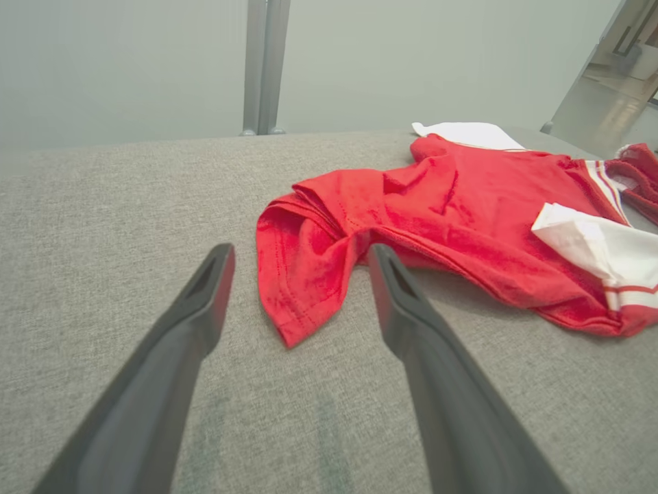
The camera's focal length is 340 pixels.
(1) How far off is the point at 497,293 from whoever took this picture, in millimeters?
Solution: Its depth is about 204 millimeters.
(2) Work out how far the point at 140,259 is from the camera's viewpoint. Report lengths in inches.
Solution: About 7.4 inches from the camera.
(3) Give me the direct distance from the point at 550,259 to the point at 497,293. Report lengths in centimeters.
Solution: Looks like 9.3 centimeters.
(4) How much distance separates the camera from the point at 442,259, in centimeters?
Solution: I'd estimate 19.9 centimeters.
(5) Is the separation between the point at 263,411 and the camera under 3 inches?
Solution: No.
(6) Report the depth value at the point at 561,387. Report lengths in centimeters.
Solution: It's 19.3 centimeters away.
